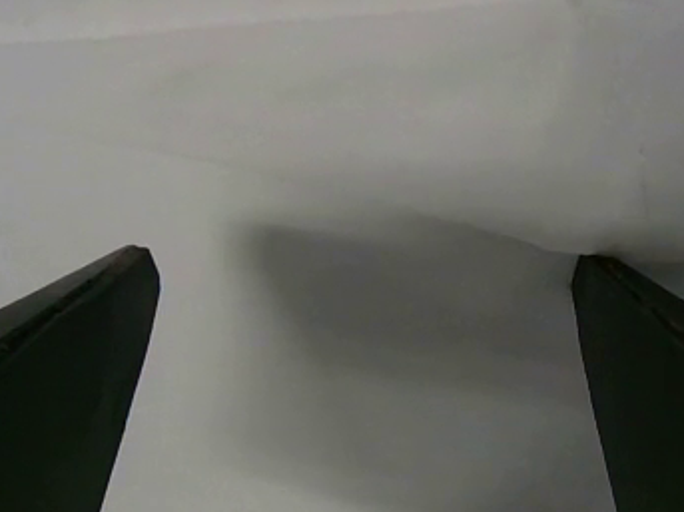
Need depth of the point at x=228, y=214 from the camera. 181 millimeters
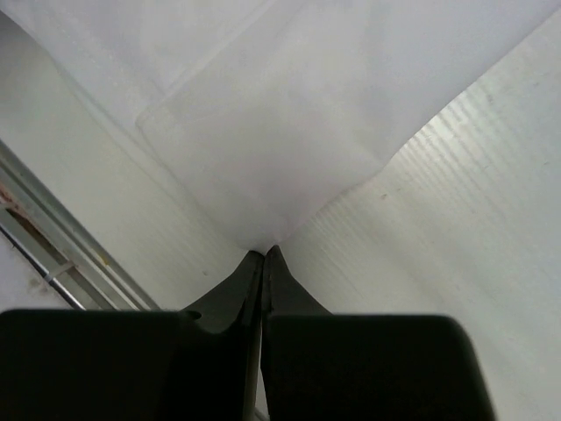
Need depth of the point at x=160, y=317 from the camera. 34 millimeters
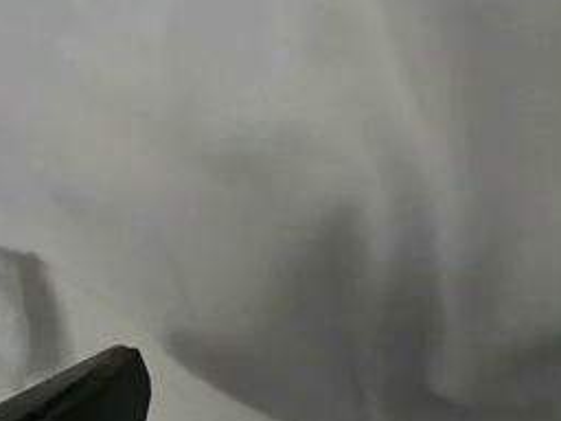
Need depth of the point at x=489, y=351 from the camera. 155 millimeters
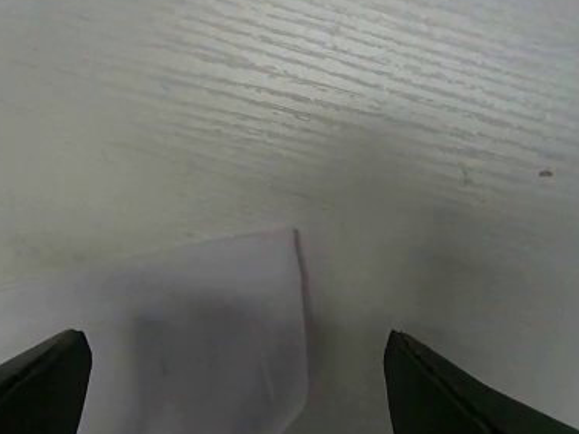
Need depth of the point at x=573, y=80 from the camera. 152 millimeters
